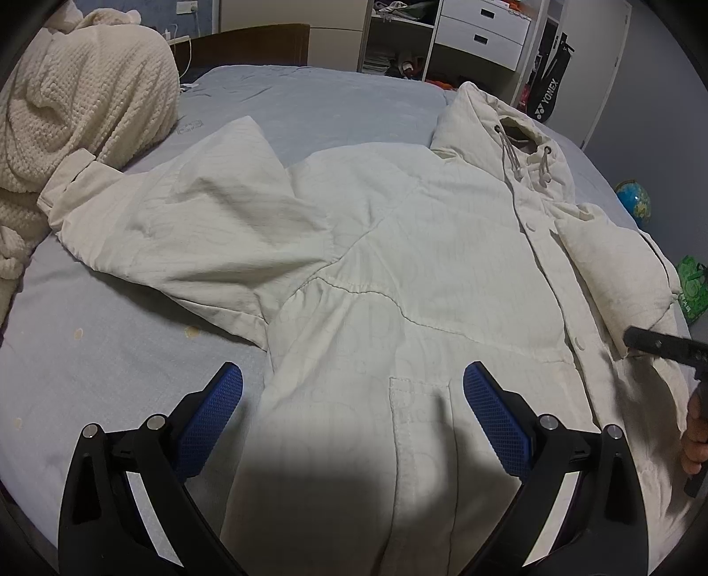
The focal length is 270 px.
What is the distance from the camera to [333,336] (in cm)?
13.1

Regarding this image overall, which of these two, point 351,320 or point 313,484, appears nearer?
point 313,484

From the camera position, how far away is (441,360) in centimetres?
14.8

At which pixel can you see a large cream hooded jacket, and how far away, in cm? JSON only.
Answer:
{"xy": [421, 275], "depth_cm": 18.9}

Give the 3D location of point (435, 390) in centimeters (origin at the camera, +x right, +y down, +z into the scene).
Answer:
(4.2, 5.2, 13.2)

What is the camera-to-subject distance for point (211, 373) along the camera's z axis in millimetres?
151

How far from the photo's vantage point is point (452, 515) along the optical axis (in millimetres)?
83

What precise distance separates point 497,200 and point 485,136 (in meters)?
0.111

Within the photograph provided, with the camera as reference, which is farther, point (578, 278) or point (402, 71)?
point (402, 71)

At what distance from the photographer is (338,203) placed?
22.4 centimetres

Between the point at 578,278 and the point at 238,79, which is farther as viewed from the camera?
the point at 238,79

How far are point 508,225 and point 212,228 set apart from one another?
287 millimetres

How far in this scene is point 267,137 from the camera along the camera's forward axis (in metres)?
0.374

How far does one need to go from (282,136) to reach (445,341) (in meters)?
0.393

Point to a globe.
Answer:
[635,202]

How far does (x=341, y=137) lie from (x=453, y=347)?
1.217ft

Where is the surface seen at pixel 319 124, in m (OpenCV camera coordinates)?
(-0.061, -0.294, 0.418)

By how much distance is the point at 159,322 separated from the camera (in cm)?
16.6

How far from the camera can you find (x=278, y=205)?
178 mm

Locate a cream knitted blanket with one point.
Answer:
(79, 110)
